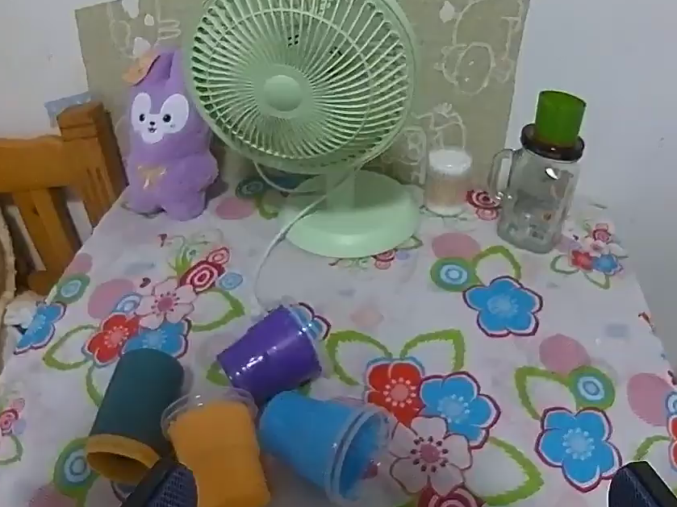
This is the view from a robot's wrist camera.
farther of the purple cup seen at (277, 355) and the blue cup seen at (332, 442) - The purple cup.
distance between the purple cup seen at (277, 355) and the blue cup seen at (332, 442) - 97 mm.
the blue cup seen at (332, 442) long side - 98 mm.
